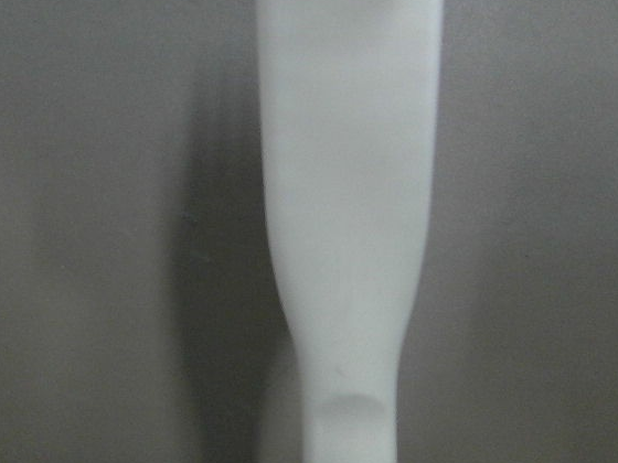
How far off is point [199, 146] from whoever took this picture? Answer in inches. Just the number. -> 9.5
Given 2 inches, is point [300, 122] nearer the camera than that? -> No.
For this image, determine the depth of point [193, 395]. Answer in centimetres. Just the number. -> 24.6
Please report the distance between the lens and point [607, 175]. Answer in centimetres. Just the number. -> 25.3
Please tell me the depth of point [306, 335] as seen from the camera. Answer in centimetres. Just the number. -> 12.3
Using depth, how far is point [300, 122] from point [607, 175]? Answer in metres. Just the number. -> 0.202
